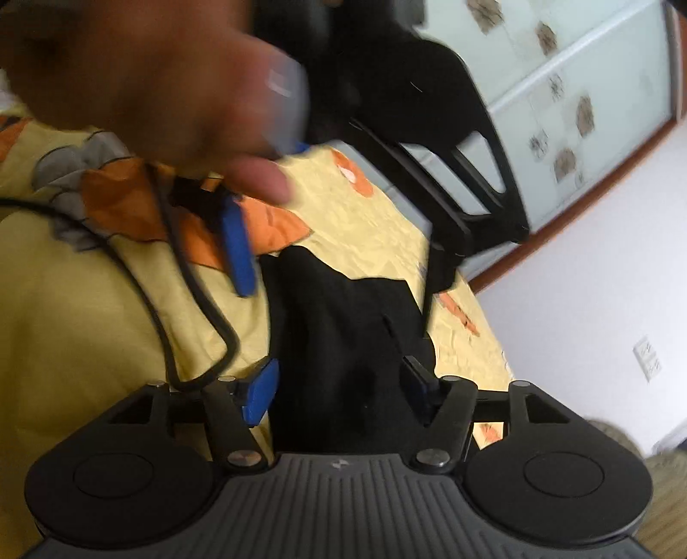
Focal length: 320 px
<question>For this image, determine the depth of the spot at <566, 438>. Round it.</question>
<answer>5 centimetres</answer>
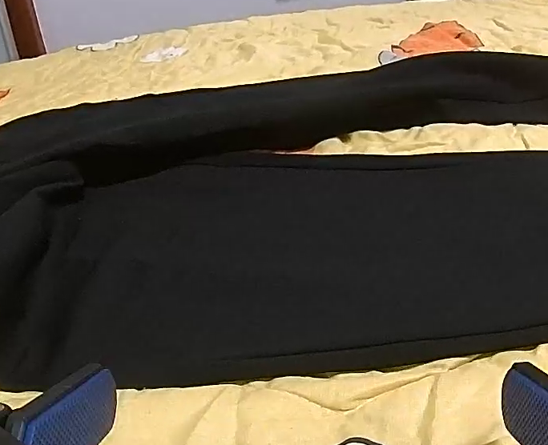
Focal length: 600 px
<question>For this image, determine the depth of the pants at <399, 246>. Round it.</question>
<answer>27 centimetres</answer>
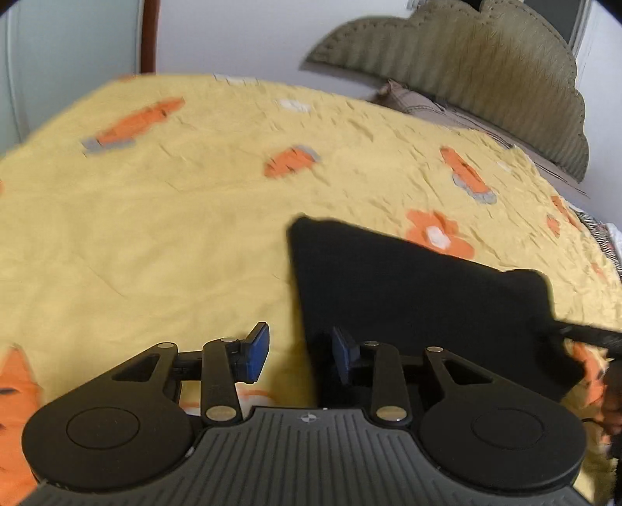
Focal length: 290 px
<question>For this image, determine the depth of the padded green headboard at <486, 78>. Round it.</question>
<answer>102 centimetres</answer>
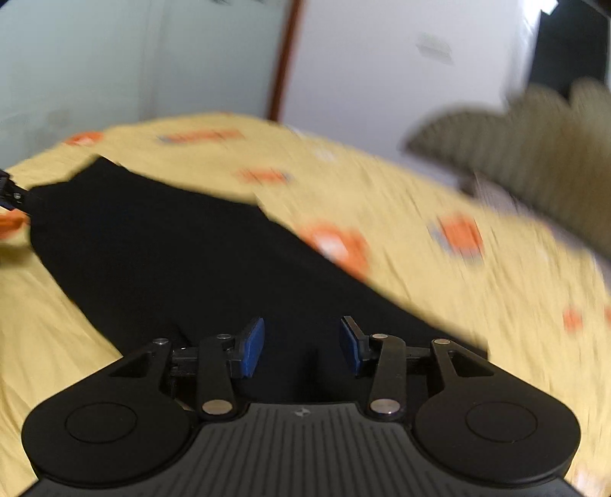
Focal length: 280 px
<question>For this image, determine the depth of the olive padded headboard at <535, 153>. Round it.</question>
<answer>89 centimetres</answer>
